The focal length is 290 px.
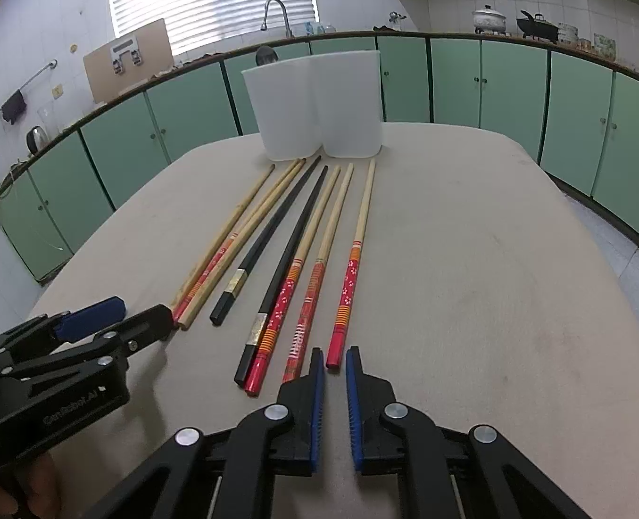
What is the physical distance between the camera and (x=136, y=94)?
3.674 ft

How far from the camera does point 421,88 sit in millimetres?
1714

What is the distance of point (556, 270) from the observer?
0.449 feet

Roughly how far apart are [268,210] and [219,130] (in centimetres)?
146.7

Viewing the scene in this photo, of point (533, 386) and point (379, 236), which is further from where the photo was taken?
point (379, 236)

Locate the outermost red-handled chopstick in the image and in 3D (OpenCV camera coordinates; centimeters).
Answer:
[351, 286], at (1.7, 1.4, 15.5)

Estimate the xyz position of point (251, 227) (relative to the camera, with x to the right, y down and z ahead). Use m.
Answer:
(-0.053, -0.025, 0.221)

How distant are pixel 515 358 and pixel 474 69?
1898mm

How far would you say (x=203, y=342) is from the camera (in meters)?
0.145

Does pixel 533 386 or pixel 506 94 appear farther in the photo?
pixel 506 94

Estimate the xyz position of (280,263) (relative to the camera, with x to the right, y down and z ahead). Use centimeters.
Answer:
(-2.4, 0.3, 18.1)

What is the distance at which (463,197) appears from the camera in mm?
213

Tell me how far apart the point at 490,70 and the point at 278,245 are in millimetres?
1790

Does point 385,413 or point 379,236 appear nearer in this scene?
point 385,413

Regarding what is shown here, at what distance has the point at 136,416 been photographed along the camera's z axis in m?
0.112

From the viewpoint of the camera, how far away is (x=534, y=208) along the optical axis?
18.9 cm

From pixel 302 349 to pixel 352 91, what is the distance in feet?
0.816

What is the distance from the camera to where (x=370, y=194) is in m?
0.235
